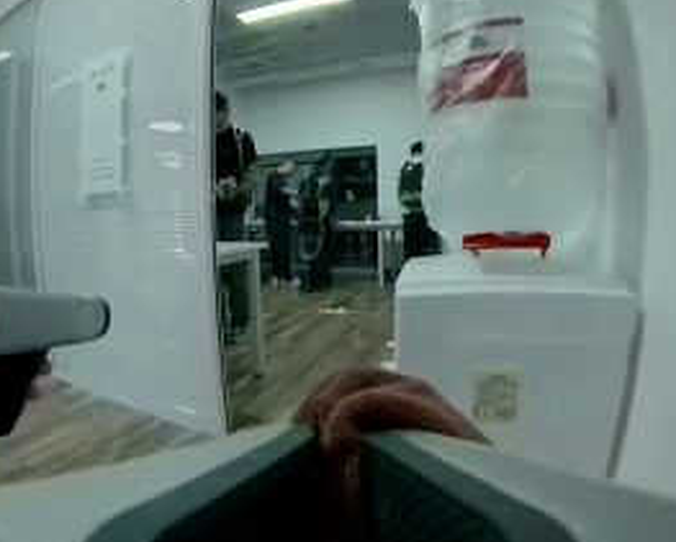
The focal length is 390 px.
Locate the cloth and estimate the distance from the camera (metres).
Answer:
[348,419], 0.107 metres

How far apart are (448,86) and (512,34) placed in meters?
0.10

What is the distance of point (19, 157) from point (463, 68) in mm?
2545

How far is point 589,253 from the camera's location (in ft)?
1.44

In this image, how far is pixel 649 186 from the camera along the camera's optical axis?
1.162ft

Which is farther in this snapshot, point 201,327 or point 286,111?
point 286,111

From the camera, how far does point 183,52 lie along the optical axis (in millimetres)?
1371

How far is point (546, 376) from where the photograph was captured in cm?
40.9

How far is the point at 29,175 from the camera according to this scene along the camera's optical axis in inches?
72.84

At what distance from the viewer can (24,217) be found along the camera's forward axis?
6.299 feet

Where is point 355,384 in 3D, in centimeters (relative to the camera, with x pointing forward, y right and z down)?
(12.0, 0.6, 3.6)

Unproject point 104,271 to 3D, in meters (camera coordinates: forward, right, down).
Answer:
(1.699, -1.110, 0.014)

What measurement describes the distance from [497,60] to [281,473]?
465 millimetres

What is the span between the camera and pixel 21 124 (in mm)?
1837

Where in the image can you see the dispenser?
[517,360]

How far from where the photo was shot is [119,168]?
5.143 ft

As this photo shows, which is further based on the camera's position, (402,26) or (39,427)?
(402,26)

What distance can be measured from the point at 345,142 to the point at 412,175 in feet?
3.22

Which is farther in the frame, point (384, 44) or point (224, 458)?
point (384, 44)
